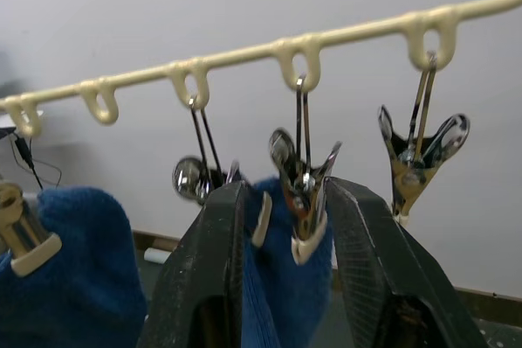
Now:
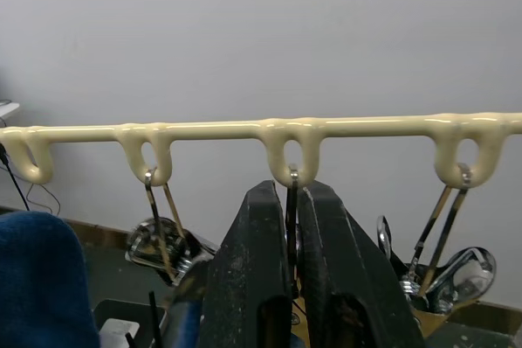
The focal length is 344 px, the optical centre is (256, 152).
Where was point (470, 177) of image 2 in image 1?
moved
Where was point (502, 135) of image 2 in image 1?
moved
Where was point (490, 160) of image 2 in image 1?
moved
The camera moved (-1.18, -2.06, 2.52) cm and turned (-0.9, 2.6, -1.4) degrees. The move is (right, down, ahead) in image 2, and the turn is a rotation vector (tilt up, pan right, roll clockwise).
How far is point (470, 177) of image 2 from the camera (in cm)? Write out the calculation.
Match in image 1: it moved, so can't triangulate
Estimated depth ≈ 10.2 cm
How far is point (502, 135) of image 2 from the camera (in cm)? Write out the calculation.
Match in image 1: it moved, so can't triangulate
Estimated depth ≈ 9.5 cm
